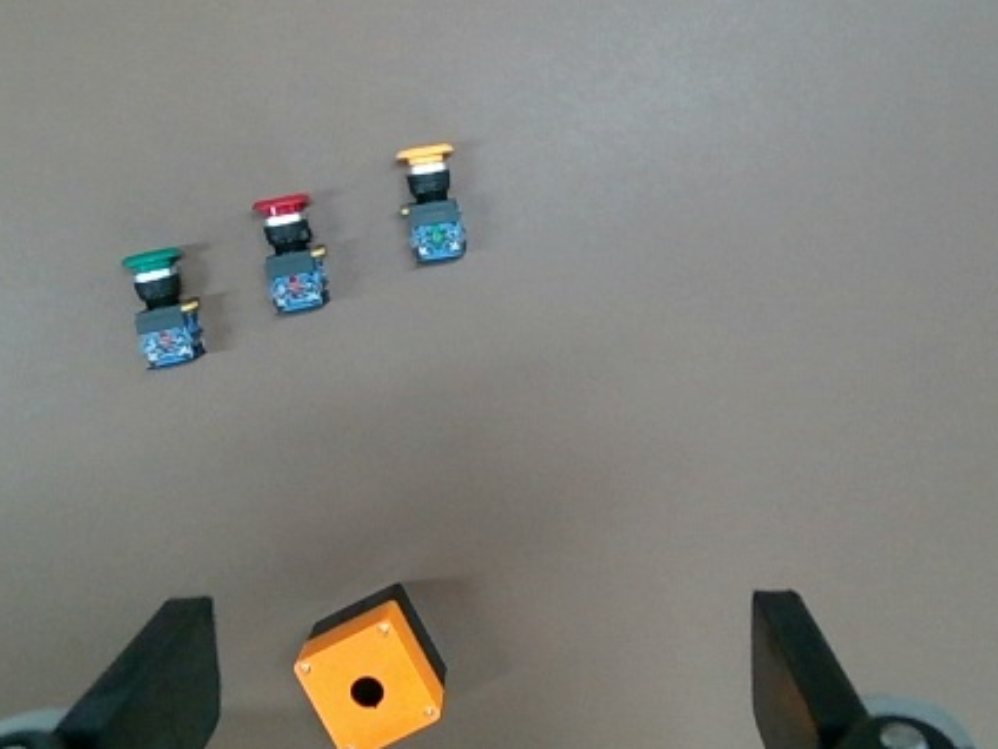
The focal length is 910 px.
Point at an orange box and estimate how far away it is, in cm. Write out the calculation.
Location: (368, 670)
Opposite edges: (313, 703), (431, 644)
Span in pixels = √((431 − 313)² + (703 − 644)²) = 132 px
Physical span ≈ 8.6 cm
Depth = focal length × physical span / span in pixels = 910 × 8.6 / 132 = 59.3 cm
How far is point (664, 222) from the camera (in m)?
0.644
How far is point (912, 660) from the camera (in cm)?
67.2
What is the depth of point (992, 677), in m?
0.675
